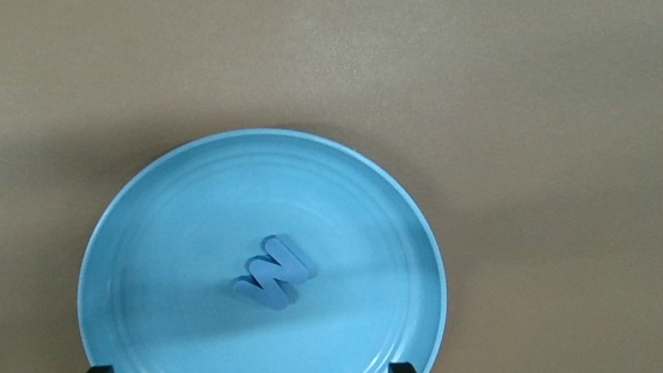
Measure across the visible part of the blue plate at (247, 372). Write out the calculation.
Physical size ≈ 19.6 cm
Opposite edges: (79, 300), (444, 300)
Apparent size = 444 − 79 = 365 px
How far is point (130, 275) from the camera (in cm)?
25.7
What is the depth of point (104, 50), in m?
0.242
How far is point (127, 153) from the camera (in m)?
0.253
